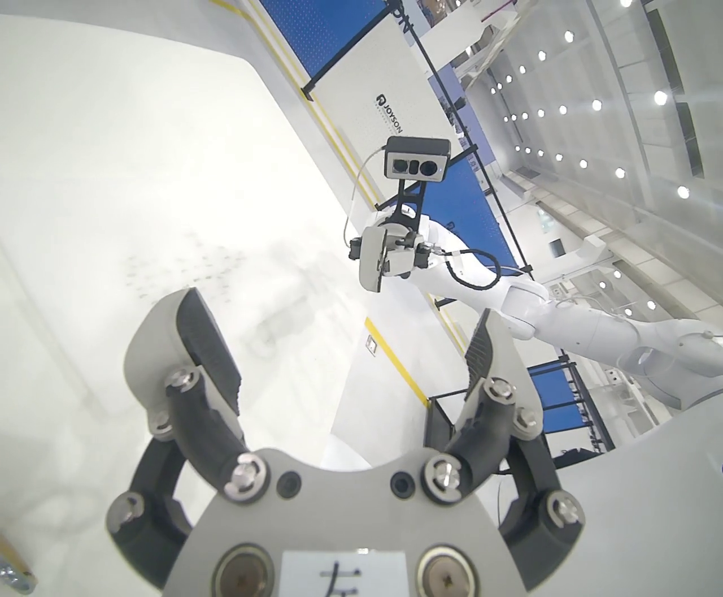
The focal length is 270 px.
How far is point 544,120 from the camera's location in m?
5.21

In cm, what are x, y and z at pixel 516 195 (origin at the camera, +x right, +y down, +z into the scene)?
(352.9, -220.6, 562.5)

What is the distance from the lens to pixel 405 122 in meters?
2.73

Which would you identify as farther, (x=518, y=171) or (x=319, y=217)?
(x=518, y=171)

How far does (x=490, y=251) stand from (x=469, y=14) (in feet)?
12.30

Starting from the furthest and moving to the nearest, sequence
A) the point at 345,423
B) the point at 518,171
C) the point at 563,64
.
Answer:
the point at 518,171 → the point at 563,64 → the point at 345,423

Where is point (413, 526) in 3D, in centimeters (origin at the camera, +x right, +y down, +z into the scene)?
(1.3, 4.6, 5.2)

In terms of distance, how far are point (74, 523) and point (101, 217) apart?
23.9 centimetres

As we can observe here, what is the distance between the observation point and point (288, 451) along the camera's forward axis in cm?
31.9

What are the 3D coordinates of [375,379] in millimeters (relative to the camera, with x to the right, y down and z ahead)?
(178, 580, 1961)

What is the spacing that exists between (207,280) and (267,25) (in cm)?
360.5

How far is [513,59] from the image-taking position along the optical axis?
491.9 cm

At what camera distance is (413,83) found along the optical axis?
251.5 cm

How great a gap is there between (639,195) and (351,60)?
5.21m

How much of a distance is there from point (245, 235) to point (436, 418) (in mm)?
2455

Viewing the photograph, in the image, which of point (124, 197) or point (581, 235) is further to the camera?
point (581, 235)

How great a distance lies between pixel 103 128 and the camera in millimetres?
258

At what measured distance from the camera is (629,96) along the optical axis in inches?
136.90

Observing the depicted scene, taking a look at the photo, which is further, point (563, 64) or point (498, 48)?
point (498, 48)

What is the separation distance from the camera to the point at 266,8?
2.46m

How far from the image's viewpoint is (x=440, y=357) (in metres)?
3.35

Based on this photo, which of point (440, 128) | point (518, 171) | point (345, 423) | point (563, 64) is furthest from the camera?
point (518, 171)

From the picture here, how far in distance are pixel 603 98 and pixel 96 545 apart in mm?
6542
